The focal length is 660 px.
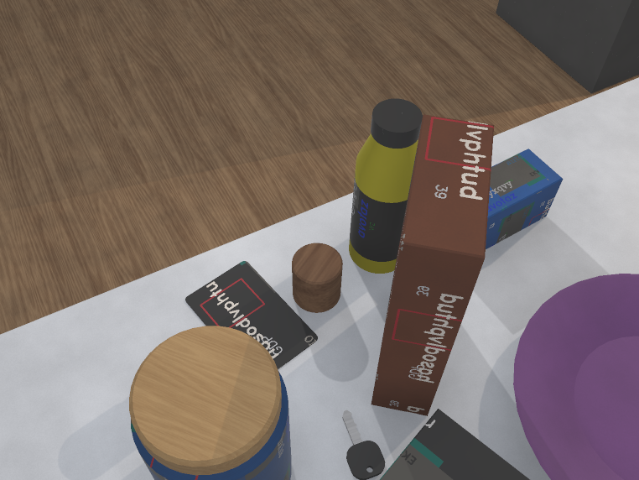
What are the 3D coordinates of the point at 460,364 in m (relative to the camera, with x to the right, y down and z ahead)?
(0.095, 0.083, 0.441)

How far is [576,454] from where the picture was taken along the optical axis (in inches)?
15.54

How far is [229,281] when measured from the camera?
478 mm

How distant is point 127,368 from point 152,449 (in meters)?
0.157

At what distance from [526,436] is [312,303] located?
0.524 ft

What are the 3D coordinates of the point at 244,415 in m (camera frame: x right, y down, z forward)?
(-0.034, 0.079, 0.297)

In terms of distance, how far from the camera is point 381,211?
1.409 feet

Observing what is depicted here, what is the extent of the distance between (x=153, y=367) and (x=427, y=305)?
5.26 inches

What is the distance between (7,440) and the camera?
1.330ft

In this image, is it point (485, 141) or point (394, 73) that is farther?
point (394, 73)

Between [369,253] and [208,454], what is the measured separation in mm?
217

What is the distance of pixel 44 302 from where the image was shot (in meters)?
1.171

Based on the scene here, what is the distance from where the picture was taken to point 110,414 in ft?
1.366

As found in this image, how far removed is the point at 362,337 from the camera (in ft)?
1.484

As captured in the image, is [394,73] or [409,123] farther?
[394,73]

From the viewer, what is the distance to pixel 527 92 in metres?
1.540

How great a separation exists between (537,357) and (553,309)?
4.0 centimetres

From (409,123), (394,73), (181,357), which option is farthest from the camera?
(394,73)

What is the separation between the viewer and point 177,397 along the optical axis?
302mm

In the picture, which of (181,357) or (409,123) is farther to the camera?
(409,123)

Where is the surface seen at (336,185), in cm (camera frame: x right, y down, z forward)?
(3.5, -11.1, 135.2)

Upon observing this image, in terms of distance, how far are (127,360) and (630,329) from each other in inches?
13.46

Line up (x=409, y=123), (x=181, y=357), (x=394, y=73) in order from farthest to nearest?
(x=394, y=73)
(x=409, y=123)
(x=181, y=357)
